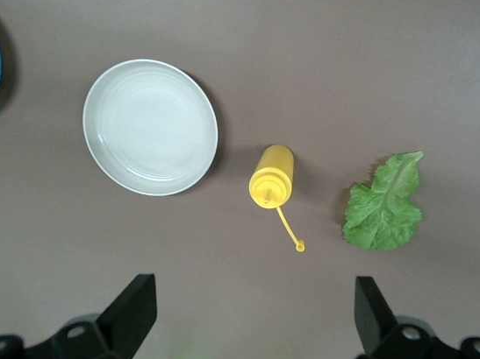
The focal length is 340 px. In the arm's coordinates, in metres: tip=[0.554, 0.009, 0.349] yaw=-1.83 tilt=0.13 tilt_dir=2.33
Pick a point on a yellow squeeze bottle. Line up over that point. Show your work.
Yellow squeeze bottle: pixel (272, 177)
Going straight down, the gripper lands at: (283, 165)
Offset right in the picture ~ -0.010 m
Offset up in the picture ~ -0.004 m
Picture right, in the arm's axes = (cos(yaw), sin(yaw)) = (cos(-1.83), sin(-1.83)) = (-0.256, -0.967)
Picture up, in the arm's axes = (-sin(yaw), cos(yaw)) = (0.967, -0.256)
Move = offset right * picture right + offset up * picture up = -0.010 * (-0.256, -0.967) + (-0.004) * (0.967, -0.256) = (-0.001, 0.011) m
New position = tip + move = (0.554, 0.009) + (-0.001, 0.011) = (0.553, 0.020) m
Length of the move = sqrt((-0.001)**2 + 0.011**2) = 0.011 m
Lined up before moving (within 0.02 m)? 0.011 < 0.02, so yes
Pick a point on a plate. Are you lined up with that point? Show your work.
Plate: pixel (149, 122)
Going straight down, the gripper lands at: (283, 165)
Offset right in the picture ~ -0.204 m
Offset up in the picture ~ 0.041 m
Picture right, in the arm's axes = (cos(yaw), sin(yaw)) = (cos(-1.83), sin(-1.83)) = (-0.256, -0.967)
Picture up, in the arm's axes = (-sin(yaw), cos(yaw)) = (0.967, -0.256)
Move = offset right * picture right + offset up * picture up = -0.204 * (-0.256, -0.967) + 0.041 * (0.967, -0.256) = (0.092, 0.187) m
New position = tip + move = (0.554, 0.009) + (0.092, 0.187) = (0.646, 0.196) m
Length of the move = sqrt(0.092**2 + 0.187**2) = 0.208 m
Lined up (within 0.02 m)? 0.208 >= 0.02, so no
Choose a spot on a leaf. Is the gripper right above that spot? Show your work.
Leaf: pixel (381, 216)
Going straight down, the gripper lands at: (283, 165)
Offset right in the picture ~ 0.139 m
Offset up in the picture ~ -0.100 m
Picture right, in the arm's axes = (cos(yaw), sin(yaw)) = (cos(-1.83), sin(-1.83)) = (-0.256, -0.967)
Picture up, in the arm's axes = (-sin(yaw), cos(yaw)) = (0.967, -0.256)
Move = offset right * picture right + offset up * picture up = 0.139 * (-0.256, -0.967) + (-0.100) * (0.967, -0.256) = (-0.132, -0.109) m
New position = tip + move = (0.554, 0.009) + (-0.132, -0.109) = (0.422, -0.100) m
Length of the move = sqrt((-0.132)**2 + (-0.109)**2) = 0.171 m
Lined up (within 0.02 m)? 0.171 >= 0.02, so no
